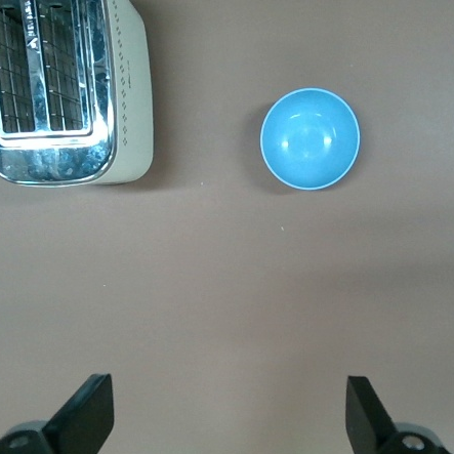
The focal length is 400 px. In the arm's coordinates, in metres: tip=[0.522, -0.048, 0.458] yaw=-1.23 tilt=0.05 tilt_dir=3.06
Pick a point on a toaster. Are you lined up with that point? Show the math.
Toaster: at (58, 74)
Spot straight below the gripper: (254, 250)
Offset right in the image ≈ -0.208 m
Offset up in the image ≈ 0.222 m
Image right, in the arm's axes = (cos(yaw), sin(yaw)) = (cos(-1.23), sin(-1.23)) = (0.334, -0.942)
Image up, in the arm's axes = (-sin(yaw), cos(yaw)) = (0.942, 0.334)
Move = offset right * image right + offset up * image up = -0.208 * (0.334, -0.942) + 0.222 * (0.942, 0.334) = (0.140, 0.270) m
Goal = tip + move = (0.522, -0.048) + (0.140, 0.270) = (0.662, 0.222) m
Length of the move = sqrt(0.140^2 + 0.270^2) = 0.304 m
Lined up (within 0.02 m)? 0.304 >= 0.02, so no
